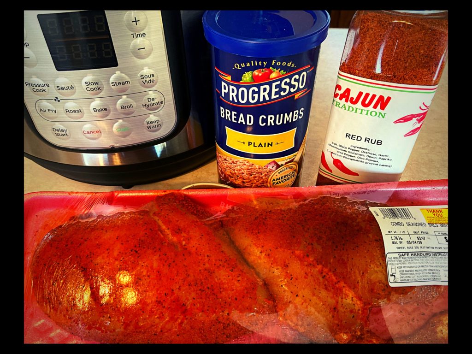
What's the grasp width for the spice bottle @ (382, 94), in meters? 0.077 meters
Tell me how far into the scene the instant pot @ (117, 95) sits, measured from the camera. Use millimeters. 376 millimeters
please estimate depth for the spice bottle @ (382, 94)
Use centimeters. 36.4 centimeters
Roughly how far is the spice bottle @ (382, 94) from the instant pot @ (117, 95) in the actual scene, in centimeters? 21.6 centimeters
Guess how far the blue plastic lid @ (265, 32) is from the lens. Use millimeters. 344 millimeters
